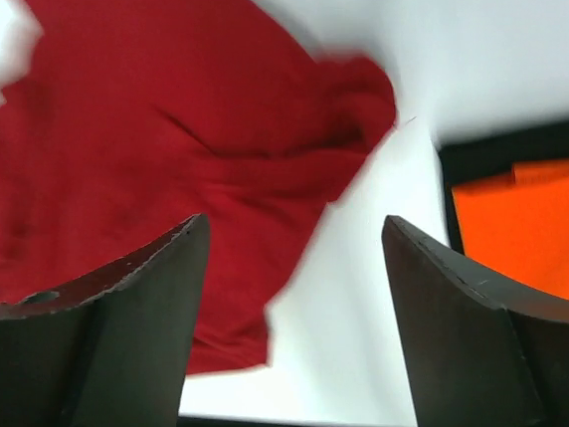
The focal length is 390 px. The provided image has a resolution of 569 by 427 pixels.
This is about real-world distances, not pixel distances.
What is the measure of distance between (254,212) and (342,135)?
0.311ft

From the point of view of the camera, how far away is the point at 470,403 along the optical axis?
0.080m

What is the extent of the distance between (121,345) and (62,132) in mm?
326

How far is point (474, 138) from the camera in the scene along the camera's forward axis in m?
0.260

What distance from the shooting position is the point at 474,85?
9.92 inches

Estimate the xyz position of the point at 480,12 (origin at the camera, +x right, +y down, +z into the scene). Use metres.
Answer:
(0.127, -0.129, 0.240)

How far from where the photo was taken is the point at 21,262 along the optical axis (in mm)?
388

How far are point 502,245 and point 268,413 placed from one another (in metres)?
0.281

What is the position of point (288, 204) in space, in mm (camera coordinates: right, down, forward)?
(4, -7, 302)

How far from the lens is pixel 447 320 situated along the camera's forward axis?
0.293 feet

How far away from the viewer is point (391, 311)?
1.041 ft

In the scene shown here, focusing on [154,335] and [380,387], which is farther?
[380,387]

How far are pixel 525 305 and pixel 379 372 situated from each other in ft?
0.987

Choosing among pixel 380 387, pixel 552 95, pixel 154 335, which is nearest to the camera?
pixel 154 335

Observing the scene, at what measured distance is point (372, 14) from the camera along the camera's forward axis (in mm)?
258

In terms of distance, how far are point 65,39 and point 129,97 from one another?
2.50 inches

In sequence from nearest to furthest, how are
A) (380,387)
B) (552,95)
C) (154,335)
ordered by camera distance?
1. (154,335)
2. (552,95)
3. (380,387)

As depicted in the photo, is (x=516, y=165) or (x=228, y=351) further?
(x=228, y=351)

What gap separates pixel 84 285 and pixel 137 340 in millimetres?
18

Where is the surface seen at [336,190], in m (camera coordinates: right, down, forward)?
(0.040, -0.017, 0.289)

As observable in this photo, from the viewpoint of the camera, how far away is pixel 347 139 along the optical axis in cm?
27.6

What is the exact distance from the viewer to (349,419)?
0.363 meters

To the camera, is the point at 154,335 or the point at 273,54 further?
the point at 273,54
